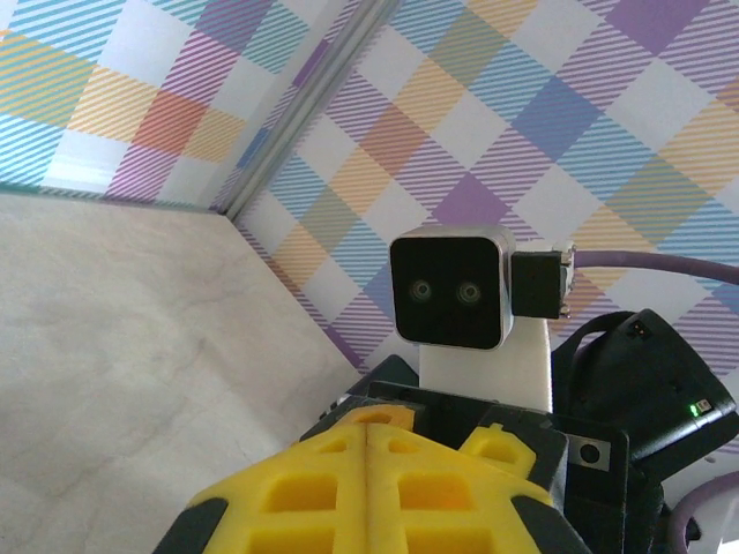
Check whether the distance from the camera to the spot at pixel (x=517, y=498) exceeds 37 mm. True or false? true
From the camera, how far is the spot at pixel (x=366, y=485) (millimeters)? About 66 mm.
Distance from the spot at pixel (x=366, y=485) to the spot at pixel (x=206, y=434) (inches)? 16.7 in or so.
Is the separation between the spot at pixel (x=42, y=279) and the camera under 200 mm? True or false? false
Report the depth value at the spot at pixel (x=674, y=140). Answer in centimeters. Its depth is about 59.0 cm.
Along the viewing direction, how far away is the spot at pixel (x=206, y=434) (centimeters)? Somewhere near 44.0 cm.
